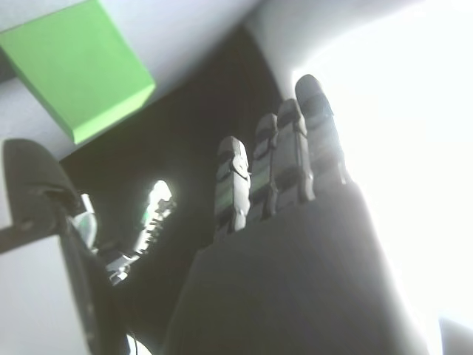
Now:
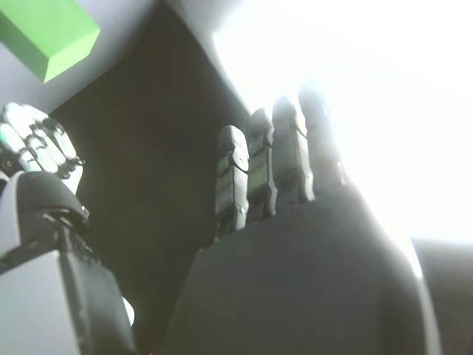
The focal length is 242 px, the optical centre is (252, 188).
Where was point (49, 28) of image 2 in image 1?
[75, 83]
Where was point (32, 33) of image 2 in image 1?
[48, 91]
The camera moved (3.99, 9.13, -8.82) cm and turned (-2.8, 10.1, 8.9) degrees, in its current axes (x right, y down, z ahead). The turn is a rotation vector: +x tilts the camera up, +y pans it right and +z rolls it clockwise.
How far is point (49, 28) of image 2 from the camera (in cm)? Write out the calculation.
Match in image 1: (75, 83)
Lens distortion: too large to triangulate
Estimated depth ≈ 21.0 cm
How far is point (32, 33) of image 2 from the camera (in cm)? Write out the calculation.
Match in image 1: (48, 91)
Lens distortion: too large to triangulate
Estimated depth ≈ 20.1 cm
